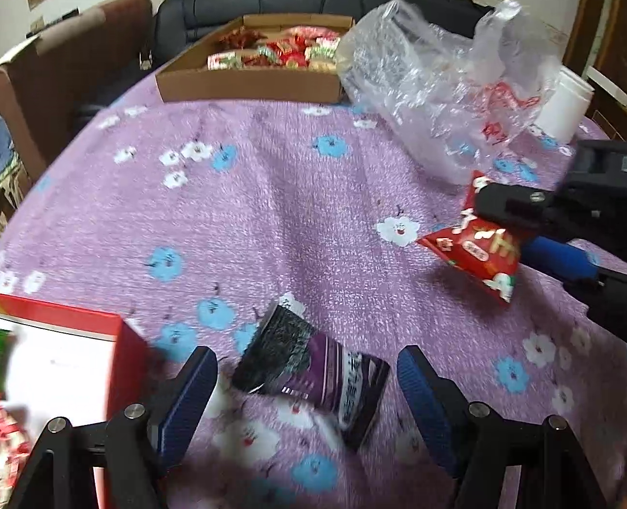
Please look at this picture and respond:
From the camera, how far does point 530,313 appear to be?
145 millimetres

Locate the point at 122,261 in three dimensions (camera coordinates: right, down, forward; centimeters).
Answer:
(-11.4, 0.2, 15.3)

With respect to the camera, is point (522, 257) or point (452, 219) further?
point (452, 219)

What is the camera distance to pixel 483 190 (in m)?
0.121

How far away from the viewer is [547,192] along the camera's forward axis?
84mm

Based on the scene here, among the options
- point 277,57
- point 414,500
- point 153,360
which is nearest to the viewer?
point 414,500

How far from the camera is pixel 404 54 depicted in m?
0.175

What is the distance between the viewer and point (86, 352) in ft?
0.364

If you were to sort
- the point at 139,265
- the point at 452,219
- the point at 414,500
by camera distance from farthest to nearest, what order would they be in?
the point at 452,219 → the point at 139,265 → the point at 414,500

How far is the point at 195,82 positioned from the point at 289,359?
28.2 centimetres

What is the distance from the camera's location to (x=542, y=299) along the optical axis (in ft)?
0.492

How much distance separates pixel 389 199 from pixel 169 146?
0.179 m

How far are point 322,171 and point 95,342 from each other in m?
0.174

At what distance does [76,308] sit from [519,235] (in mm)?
197

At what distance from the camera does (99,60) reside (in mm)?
842

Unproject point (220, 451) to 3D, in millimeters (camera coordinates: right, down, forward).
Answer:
(-39, 82, 101)

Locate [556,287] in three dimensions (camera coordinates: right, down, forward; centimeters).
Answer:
(16.9, 2.0, 15.5)

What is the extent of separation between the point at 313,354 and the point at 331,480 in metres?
0.056

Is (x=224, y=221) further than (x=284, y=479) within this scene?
Yes

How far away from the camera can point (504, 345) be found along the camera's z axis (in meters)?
0.133

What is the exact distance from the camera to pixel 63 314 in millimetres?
101

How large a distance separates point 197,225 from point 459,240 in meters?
0.143

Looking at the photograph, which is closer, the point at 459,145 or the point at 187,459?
the point at 187,459
